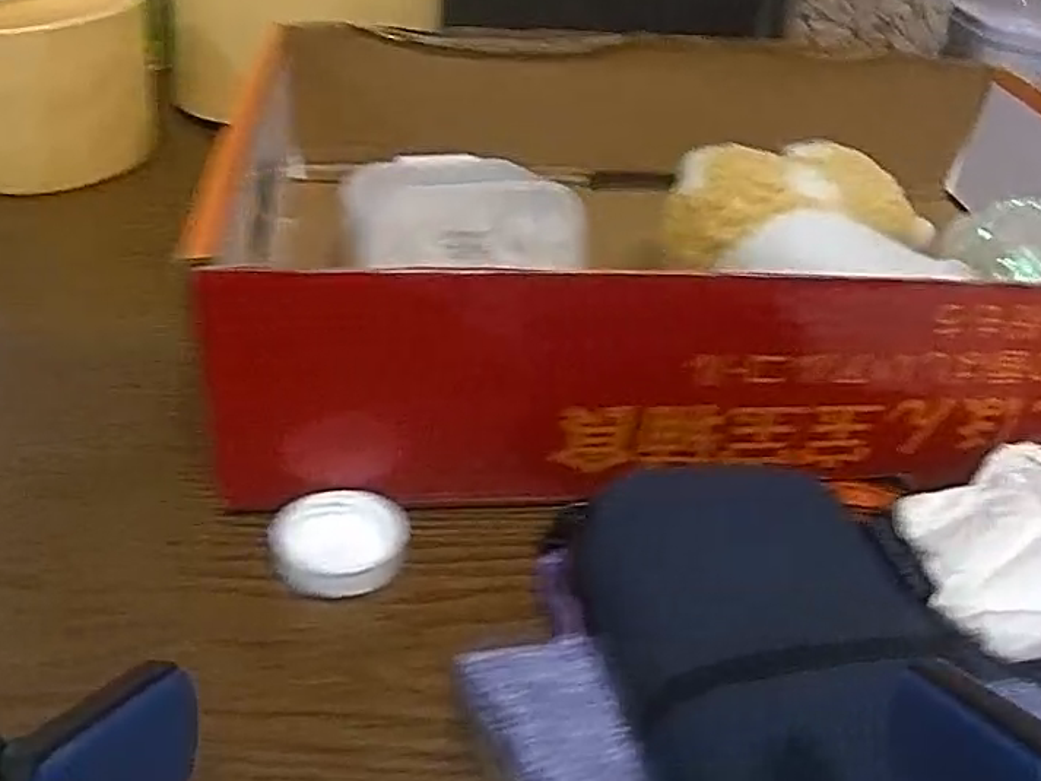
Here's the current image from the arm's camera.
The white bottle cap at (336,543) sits 0.253 m from the camera.
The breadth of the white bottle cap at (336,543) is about 0.033 m.
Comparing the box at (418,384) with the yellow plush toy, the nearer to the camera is the box.
